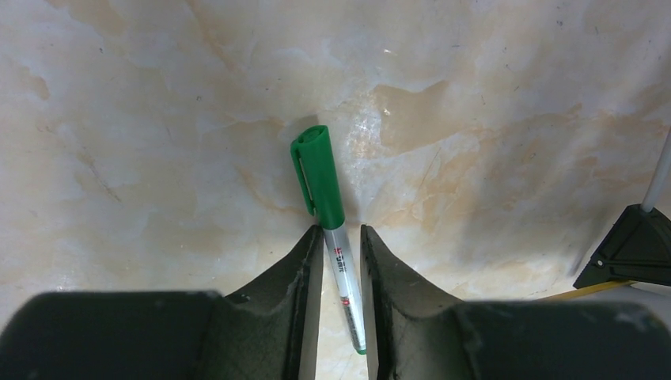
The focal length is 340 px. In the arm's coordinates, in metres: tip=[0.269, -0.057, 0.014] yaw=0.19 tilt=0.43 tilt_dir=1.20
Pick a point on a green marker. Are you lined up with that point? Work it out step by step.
Green marker: at (311, 146)
Spot straight below the gripper: (341, 234)
Gap right in the image ≈ -0.012 m
Gap up in the image ≈ 0.044 m
Image right, in the arm's axes = (cos(yaw), sin(yaw)) = (cos(0.19), sin(0.19)) = (0.982, 0.189)
Image up, in the arm's axes = (-sin(yaw), cos(yaw)) = (-0.189, 0.982)
Move = gap right * image right + gap up * image up = -0.012 * (0.982, 0.189) + 0.044 * (-0.189, 0.982) = (-0.020, 0.041) m
Target = tip + move = (0.269, -0.057) + (-0.020, 0.041) = (0.249, -0.016) m
Length of the move = sqrt((-0.020)^2 + 0.041^2) = 0.046 m
Lined up (within 0.02 m)? 0.046 >= 0.02, so no
